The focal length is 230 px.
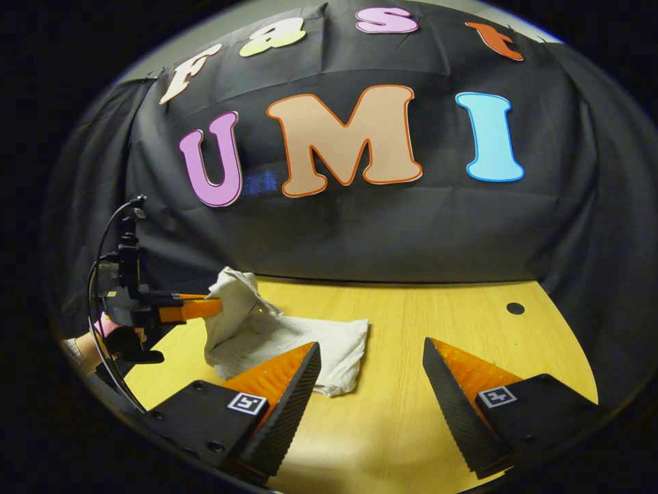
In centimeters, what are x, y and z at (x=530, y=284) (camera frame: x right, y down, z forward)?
(67.2, 14.3, 50.4)

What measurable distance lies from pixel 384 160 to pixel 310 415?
0.64 metres

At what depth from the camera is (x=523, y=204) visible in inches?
16.02

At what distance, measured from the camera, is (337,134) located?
0.47m

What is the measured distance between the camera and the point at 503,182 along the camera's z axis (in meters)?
0.40

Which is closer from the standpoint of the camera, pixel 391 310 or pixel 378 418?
pixel 378 418

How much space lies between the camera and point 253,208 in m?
0.63

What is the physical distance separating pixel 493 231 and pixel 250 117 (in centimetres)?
75.9

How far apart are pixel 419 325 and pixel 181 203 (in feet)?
3.04

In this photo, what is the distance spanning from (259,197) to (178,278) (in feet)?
2.33

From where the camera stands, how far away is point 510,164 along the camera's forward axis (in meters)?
0.38

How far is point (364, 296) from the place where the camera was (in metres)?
0.65

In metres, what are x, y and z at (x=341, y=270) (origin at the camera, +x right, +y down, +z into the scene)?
(0.038, 0.082, 0.668)

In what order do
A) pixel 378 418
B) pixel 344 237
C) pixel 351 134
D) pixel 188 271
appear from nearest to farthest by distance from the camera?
pixel 378 418, pixel 351 134, pixel 344 237, pixel 188 271

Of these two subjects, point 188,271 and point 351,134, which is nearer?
point 351,134

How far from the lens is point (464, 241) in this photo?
1.684 feet

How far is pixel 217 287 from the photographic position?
398mm

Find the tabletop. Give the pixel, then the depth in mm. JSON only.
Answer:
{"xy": [408, 357], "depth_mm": 407}
